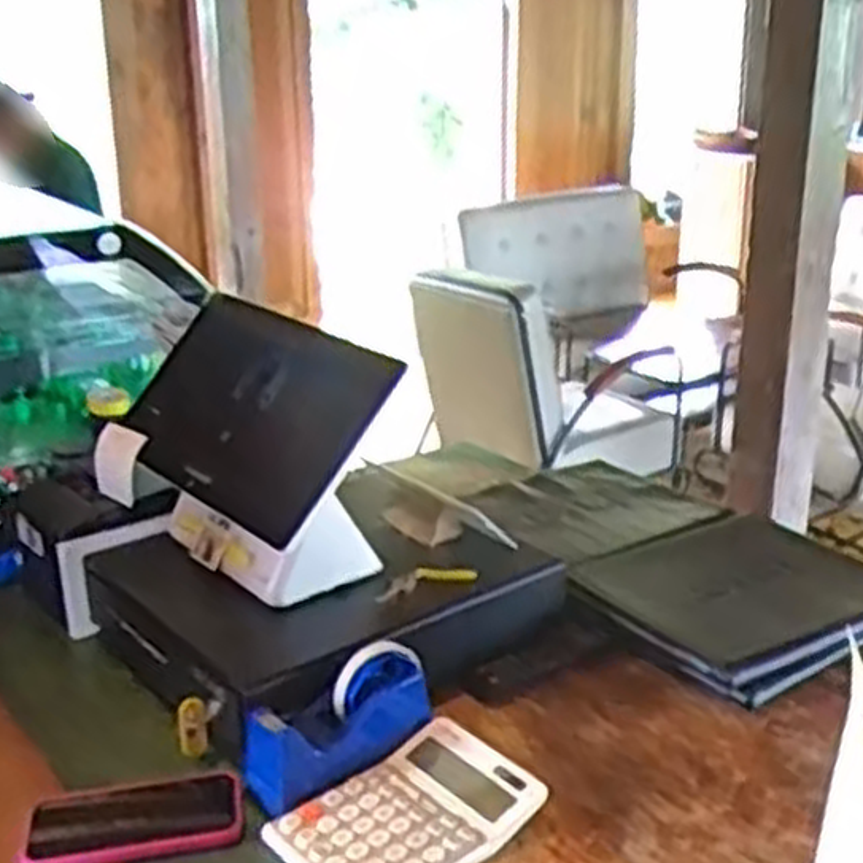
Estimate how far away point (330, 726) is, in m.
0.928
